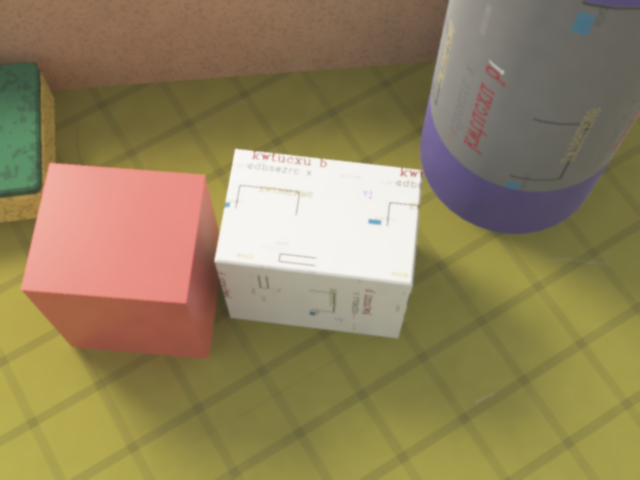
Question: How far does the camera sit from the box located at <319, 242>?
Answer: Around 30.8 cm

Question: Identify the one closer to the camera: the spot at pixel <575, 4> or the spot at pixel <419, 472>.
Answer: The spot at pixel <575, 4>

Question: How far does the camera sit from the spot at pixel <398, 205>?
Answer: Around 31.4 cm

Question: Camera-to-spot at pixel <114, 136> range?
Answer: Around 39.5 cm

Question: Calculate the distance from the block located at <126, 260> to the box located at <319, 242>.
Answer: Around 6.4 cm

